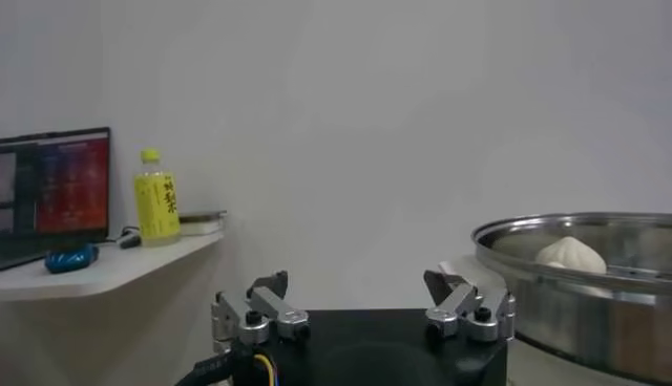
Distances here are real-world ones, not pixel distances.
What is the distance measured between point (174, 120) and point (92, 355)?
57.7cm

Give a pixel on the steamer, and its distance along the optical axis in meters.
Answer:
[588,314], 0.249 meters

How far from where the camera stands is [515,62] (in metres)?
0.643

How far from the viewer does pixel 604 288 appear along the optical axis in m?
0.241

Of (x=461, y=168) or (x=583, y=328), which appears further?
(x=461, y=168)

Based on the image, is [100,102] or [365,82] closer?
[365,82]

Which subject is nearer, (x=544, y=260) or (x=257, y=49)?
(x=544, y=260)

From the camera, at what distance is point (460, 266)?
0.360m

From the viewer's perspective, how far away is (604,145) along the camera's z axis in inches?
25.26

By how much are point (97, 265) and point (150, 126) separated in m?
0.346

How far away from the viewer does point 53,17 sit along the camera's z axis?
73.2cm

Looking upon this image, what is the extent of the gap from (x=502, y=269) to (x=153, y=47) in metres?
0.769

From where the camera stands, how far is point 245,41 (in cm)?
69.3

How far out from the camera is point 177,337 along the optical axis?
0.768 meters

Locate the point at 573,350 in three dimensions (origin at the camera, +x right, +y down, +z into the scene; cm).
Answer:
(17.9, 11.8, 26.0)

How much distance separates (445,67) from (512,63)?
0.124 m

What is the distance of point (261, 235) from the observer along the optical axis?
729 millimetres

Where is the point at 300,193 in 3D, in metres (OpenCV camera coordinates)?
(-0.079, -0.006, 0.711)
